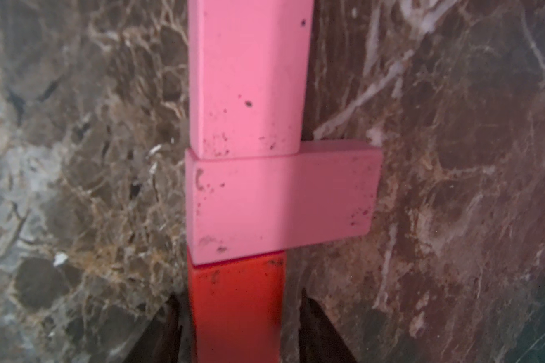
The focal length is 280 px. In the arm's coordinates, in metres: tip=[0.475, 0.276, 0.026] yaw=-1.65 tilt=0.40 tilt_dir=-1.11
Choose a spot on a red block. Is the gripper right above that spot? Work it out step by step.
Red block: at (236, 319)
Where the gripper would land: (238, 311)
Gap right in the image ~ -0.003 m
Gap up in the image ~ 0.002 m
Image right, in the arm's axes = (cos(yaw), sin(yaw)) = (cos(-1.65), sin(-1.65)) = (-0.079, -0.997)
Image up, in the arm's axes = (-sin(yaw), cos(yaw)) = (0.997, -0.079)
Move = gap right * image right + gap up * image up = -0.003 * (-0.079, -0.997) + 0.002 * (0.997, -0.079) = (0.002, 0.003) m
Target = tip + move = (0.475, 0.276) + (0.002, 0.003) = (0.477, 0.279) m
Distance to move = sqrt(0.002**2 + 0.003**2) = 0.004 m
Lined up (within 0.02 m)? 0.004 < 0.02, so yes
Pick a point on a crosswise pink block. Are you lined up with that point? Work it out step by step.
Crosswise pink block: at (281, 199)
Where the gripper would land: (238, 311)
Gap right in the image ~ 0.011 m
Gap up in the image ~ 0.039 m
Image right, in the arm's axes = (cos(yaw), sin(yaw)) = (cos(-1.65), sin(-1.65)) = (-0.079, -0.997)
Image up, in the arm's axes = (-sin(yaw), cos(yaw)) = (0.997, -0.079)
Move = gap right * image right + gap up * image up = 0.011 * (-0.079, -0.997) + 0.039 * (0.997, -0.079) = (0.038, -0.014) m
Target = tip + move = (0.475, 0.276) + (0.038, -0.014) = (0.513, 0.262) m
Distance to move = sqrt(0.038**2 + (-0.014)**2) = 0.040 m
Lined up (within 0.02 m)? 0.040 >= 0.02, so no
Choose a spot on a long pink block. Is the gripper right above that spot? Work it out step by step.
Long pink block: at (251, 27)
Where the gripper would land: (238, 311)
Gap right in the image ~ -0.001 m
Gap up in the image ~ 0.083 m
Image right, in the arm's axes = (cos(yaw), sin(yaw)) = (cos(-1.65), sin(-1.65)) = (-0.079, -0.997)
Image up, in the arm's axes = (-sin(yaw), cos(yaw)) = (0.997, -0.079)
Move = gap right * image right + gap up * image up = -0.001 * (-0.079, -0.997) + 0.083 * (0.997, -0.079) = (0.083, -0.006) m
Target = tip + move = (0.475, 0.276) + (0.083, -0.006) = (0.558, 0.270) m
Distance to move = sqrt(0.083**2 + (-0.006)**2) = 0.083 m
Lined up (within 0.02 m)? 0.083 >= 0.02, so no
